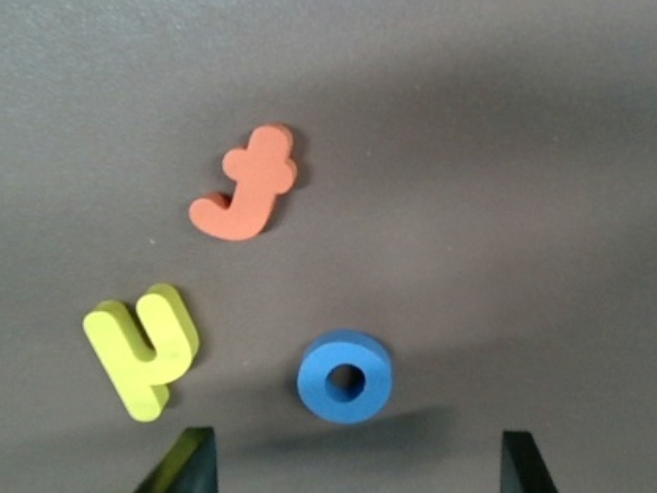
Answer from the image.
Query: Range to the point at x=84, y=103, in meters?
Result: 0.152 m
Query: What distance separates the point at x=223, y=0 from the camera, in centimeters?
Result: 14.2 cm
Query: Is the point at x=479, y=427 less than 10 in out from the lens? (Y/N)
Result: Y
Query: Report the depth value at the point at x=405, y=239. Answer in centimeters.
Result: 15.7 cm
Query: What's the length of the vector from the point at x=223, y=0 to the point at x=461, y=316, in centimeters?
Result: 9.8 cm
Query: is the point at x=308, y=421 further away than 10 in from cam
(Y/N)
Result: N
